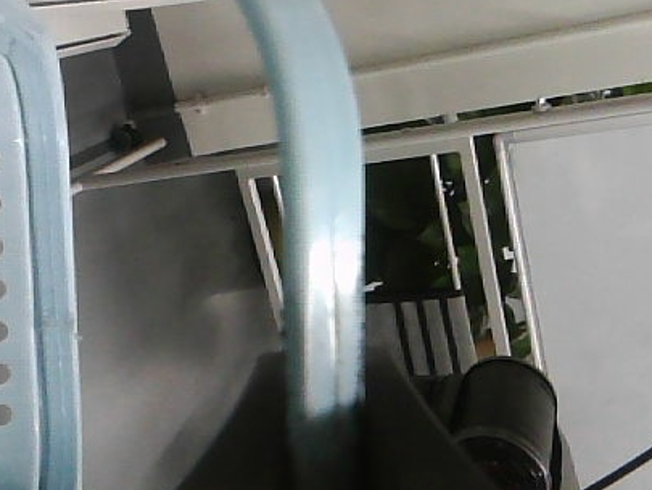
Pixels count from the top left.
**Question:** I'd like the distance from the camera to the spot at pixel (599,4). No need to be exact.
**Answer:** The spot at pixel (599,4) is at a depth of 1.27 meters.

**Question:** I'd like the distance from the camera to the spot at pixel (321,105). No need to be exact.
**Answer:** The spot at pixel (321,105) is at a depth of 0.09 meters.

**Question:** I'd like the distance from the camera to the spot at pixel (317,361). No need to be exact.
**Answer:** The spot at pixel (317,361) is at a depth of 0.09 meters.

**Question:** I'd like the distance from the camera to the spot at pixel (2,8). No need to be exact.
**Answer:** The spot at pixel (2,8) is at a depth of 0.24 meters.

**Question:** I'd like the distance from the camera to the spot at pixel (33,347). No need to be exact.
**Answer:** The spot at pixel (33,347) is at a depth of 0.31 meters.

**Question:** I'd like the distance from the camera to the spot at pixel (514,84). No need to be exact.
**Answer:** The spot at pixel (514,84) is at a depth of 1.35 meters.

